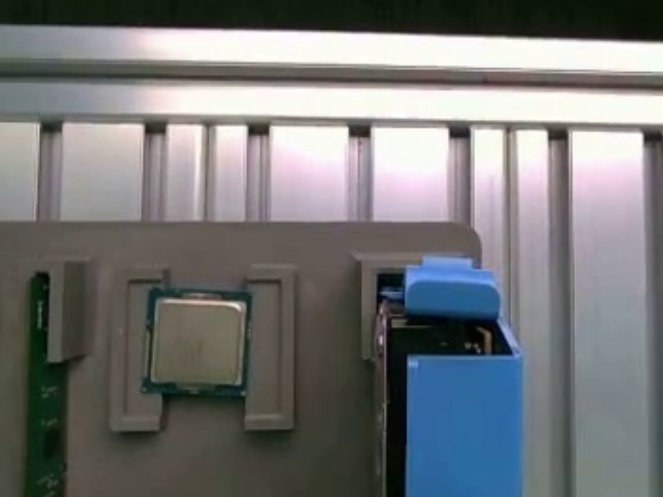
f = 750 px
### How much distance separates the camera from the processor chip near x=198, y=341?
0.269 meters

### distance from camera to point x=292, y=215?
0.289 meters

### I want to know how far the green memory stick near x=36, y=450 is from the camera.
0.262 meters

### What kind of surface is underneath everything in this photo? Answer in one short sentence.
Everything rests on a silvery metal surface with slats and grooves.

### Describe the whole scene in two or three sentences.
A grey fixture plate with raised holders lies on a slatted metal surface. It holds a narrow green circuit board on the left, a square processor chip in the middle, and a dark component with a bright blue part on the right. The background at the top of the photo is dark.

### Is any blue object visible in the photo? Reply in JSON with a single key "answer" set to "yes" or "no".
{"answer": "yes"}

### So how far away from us is point x=226, y=51 in this picture?
0.291 meters

